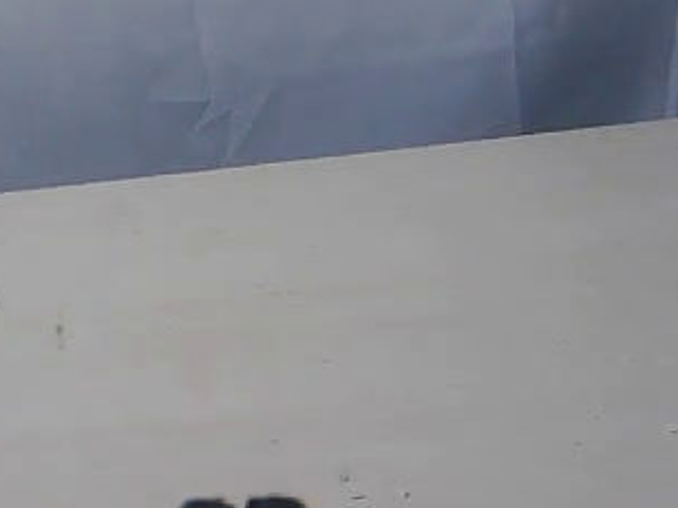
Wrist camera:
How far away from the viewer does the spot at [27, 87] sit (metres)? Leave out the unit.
0.768
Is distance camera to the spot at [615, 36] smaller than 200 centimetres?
Yep
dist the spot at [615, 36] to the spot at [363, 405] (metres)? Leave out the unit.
0.459
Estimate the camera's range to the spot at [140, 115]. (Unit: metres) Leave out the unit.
0.789
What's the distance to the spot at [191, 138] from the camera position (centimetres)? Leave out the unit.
80.2
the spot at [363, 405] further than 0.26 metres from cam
Yep
